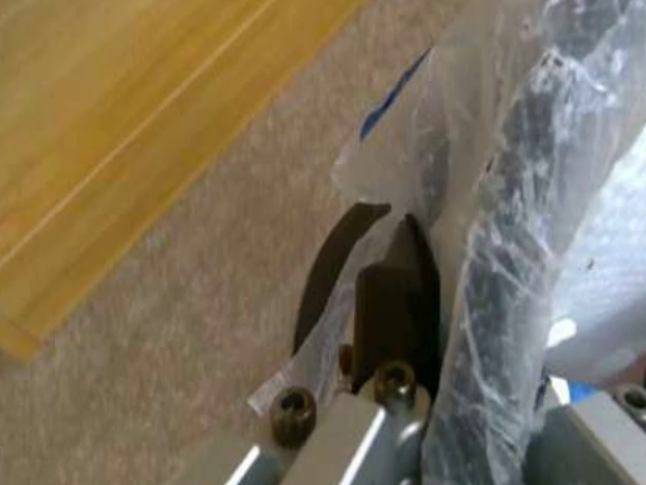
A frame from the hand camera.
camera to the point at (x=269, y=327) distance pls
A rough figure will do.
Roughly 40 cm.
Range to the point at (x=231, y=296)? A rough figure will do.
Roughly 41 cm.
What's the range from the camera to the point at (x=335, y=138)? A rough figure will do.
Roughly 45 cm.
For this image, determine the depth of the point at (x=257, y=463). A rough figure will do.
Roughly 9 cm.
